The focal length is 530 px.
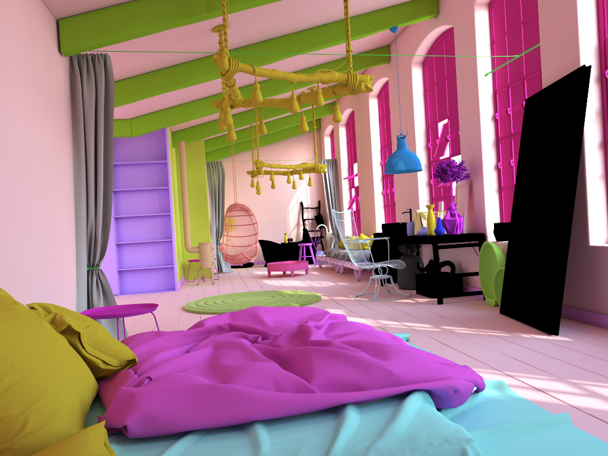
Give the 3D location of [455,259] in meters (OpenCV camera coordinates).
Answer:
(2.09, 0.35, 7.28)

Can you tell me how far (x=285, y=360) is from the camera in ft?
8.44

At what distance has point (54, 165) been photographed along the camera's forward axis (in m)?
4.23

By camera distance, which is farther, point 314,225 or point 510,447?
point 314,225

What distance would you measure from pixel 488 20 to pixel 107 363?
5.92m

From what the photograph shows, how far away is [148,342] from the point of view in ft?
9.67

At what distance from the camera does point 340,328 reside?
127 inches

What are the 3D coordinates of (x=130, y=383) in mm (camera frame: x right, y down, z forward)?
(-789, 680, 2399)

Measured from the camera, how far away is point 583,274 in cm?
475

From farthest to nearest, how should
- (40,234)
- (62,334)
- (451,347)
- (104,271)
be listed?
(104,271) > (451,347) > (40,234) > (62,334)

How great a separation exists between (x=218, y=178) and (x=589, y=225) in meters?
9.71

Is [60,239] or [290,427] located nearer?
[290,427]

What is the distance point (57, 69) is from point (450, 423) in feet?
13.7

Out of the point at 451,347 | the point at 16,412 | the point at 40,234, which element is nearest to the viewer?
the point at 16,412

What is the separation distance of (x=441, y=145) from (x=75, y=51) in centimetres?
522

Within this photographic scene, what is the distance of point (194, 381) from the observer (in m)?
2.18

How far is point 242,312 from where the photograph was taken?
138 inches

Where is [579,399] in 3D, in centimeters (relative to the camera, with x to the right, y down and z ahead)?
(148, 89, 284)

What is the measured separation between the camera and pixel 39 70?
4.00 metres

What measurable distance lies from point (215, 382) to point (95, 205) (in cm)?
328

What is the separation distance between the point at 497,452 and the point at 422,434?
0.50 meters

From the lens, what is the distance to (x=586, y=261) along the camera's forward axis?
4708 millimetres

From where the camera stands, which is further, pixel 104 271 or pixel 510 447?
pixel 104 271
